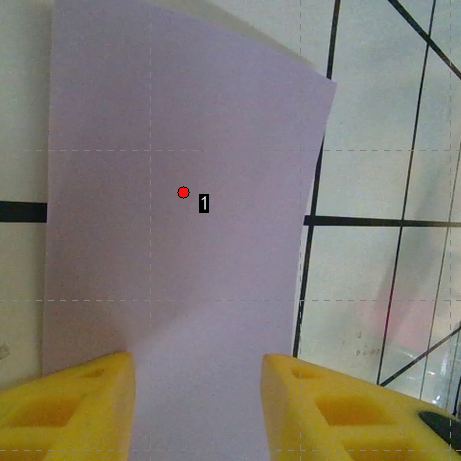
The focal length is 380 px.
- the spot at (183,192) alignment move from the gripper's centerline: left 0.1 inches; up 1.5 inches
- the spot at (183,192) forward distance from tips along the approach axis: 1.0 inches
